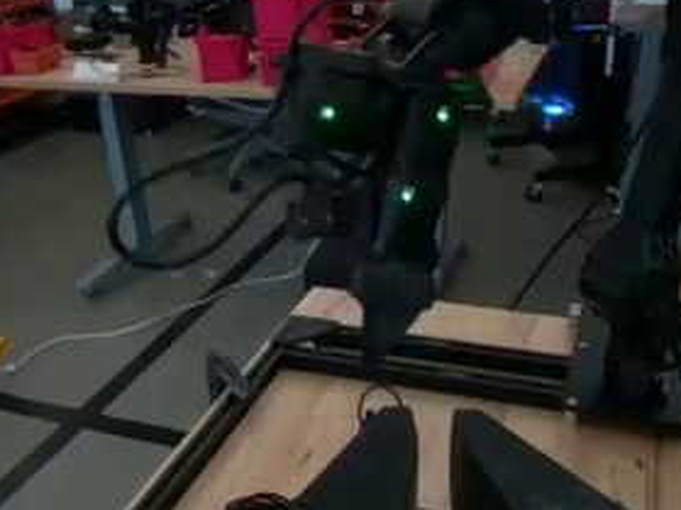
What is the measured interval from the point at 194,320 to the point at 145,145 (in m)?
2.231

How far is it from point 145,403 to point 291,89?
6.483 ft

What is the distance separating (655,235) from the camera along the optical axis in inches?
26.49

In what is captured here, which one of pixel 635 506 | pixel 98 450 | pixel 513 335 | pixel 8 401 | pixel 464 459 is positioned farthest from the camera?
pixel 8 401

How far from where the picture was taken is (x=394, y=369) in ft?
2.722

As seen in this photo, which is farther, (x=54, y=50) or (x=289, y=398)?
(x=54, y=50)

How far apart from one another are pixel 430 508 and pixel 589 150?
3512 millimetres

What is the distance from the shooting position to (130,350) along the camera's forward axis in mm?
2654

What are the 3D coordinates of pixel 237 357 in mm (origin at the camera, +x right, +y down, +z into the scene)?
(-333, 338, 2587)

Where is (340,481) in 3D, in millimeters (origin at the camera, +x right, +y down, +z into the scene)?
(0, 23, 79)

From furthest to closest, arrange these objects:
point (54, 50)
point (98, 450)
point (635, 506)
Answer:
point (54, 50) → point (98, 450) → point (635, 506)

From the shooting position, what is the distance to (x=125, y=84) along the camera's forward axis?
8.495ft

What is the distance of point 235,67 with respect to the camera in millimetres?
2511

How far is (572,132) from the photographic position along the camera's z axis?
3.892 metres

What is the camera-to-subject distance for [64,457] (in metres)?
2.127

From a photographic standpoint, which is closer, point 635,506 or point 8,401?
point 635,506

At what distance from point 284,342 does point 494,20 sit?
0.461 metres

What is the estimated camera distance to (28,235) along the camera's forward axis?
11.899 feet

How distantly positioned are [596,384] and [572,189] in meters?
3.178

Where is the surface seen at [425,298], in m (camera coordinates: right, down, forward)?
(0.057, 0.030, 0.521)

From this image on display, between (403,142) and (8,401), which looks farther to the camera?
(8,401)

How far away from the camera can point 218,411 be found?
2.568ft

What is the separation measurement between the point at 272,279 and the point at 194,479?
240.4 cm
